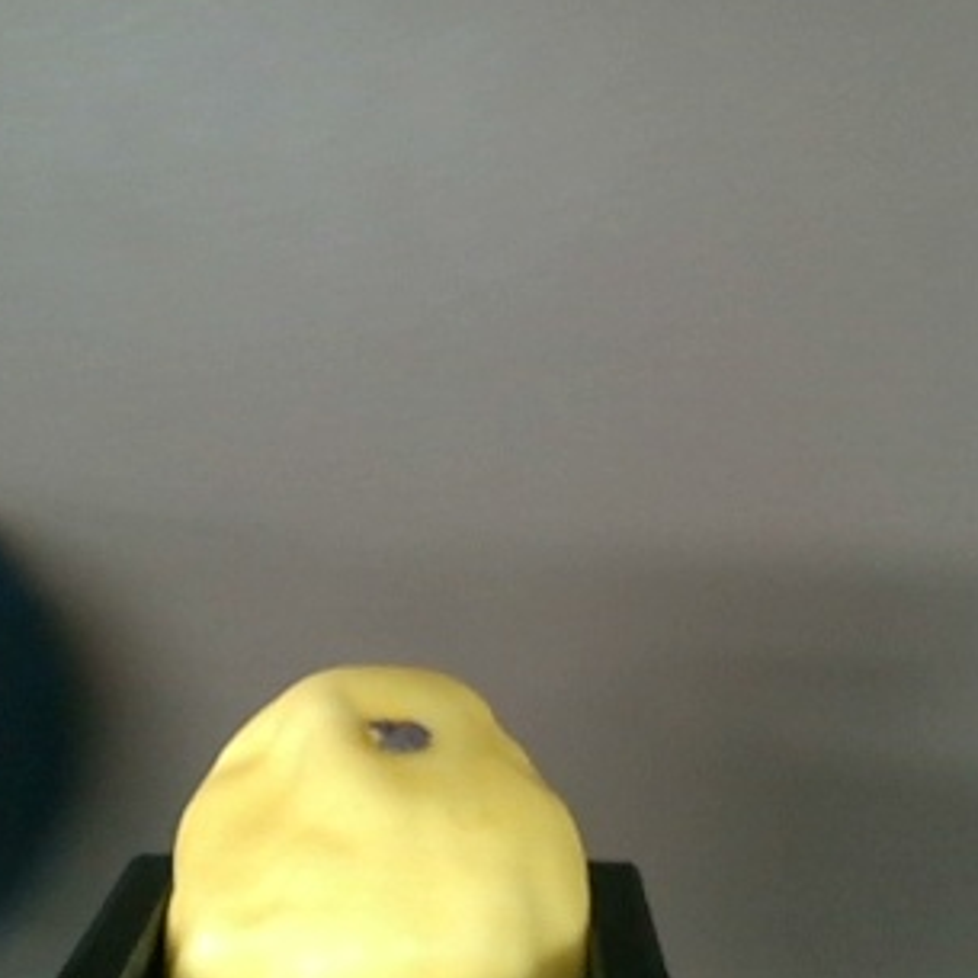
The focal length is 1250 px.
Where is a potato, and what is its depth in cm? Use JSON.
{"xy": [379, 969], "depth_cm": 12.6}
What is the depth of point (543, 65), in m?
0.319
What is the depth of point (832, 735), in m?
0.329
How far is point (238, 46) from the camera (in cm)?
32.7
